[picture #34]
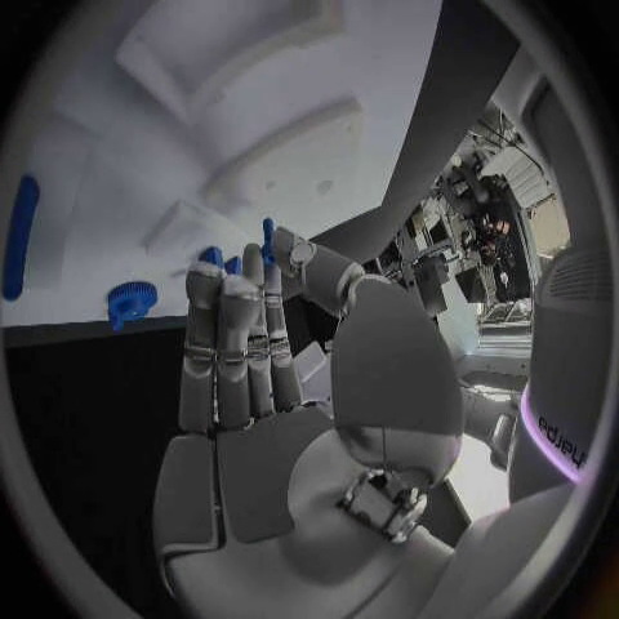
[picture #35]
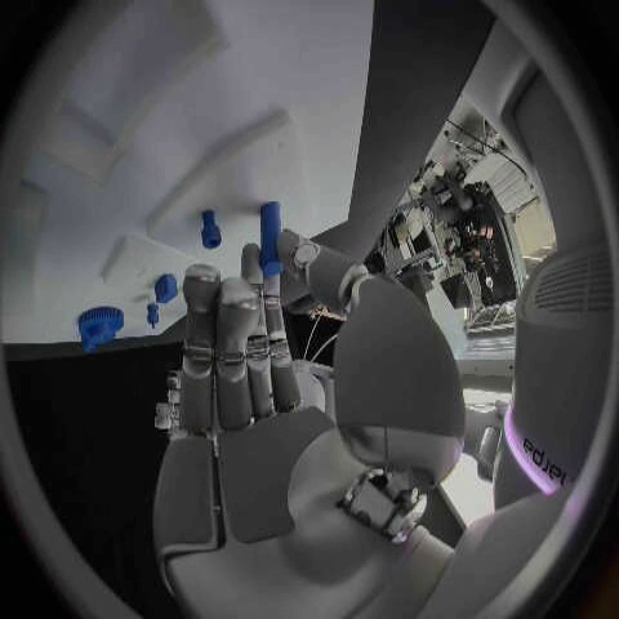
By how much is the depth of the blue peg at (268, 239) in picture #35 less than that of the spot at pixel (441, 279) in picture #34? 104 cm
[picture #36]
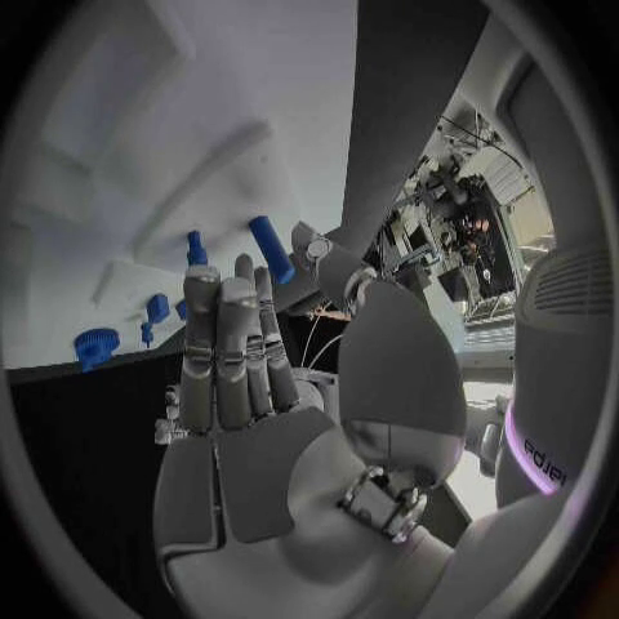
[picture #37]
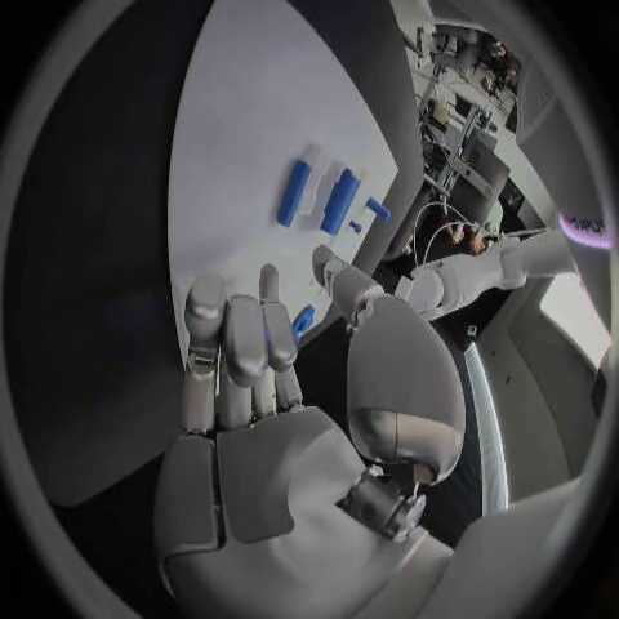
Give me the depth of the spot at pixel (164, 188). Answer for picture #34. 7 cm
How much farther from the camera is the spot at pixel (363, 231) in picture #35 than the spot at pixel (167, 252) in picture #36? 20 cm
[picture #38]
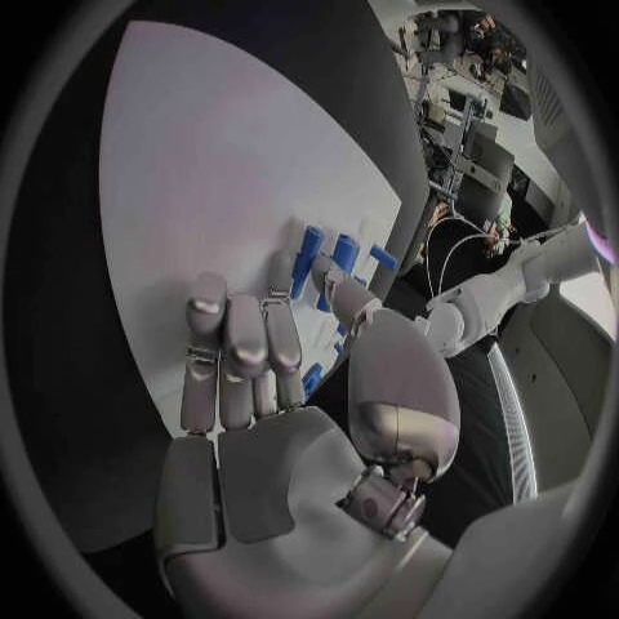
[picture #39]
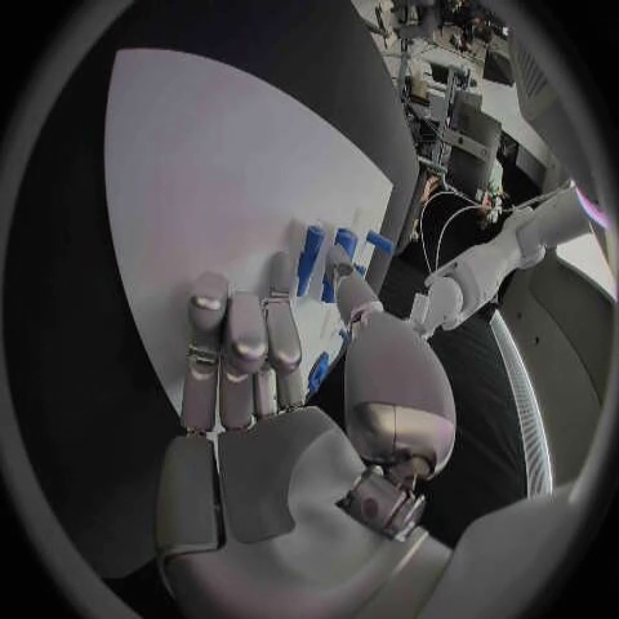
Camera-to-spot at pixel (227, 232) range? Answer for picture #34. 14 cm
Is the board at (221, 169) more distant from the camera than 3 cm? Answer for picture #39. yes
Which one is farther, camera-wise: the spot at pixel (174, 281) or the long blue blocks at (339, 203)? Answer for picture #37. the long blue blocks at (339, 203)
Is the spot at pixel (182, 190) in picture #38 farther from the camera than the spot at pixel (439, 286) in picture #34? no
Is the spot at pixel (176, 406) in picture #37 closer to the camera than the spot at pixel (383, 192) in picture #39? yes
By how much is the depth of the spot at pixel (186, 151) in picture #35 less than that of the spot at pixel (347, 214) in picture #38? 10 cm
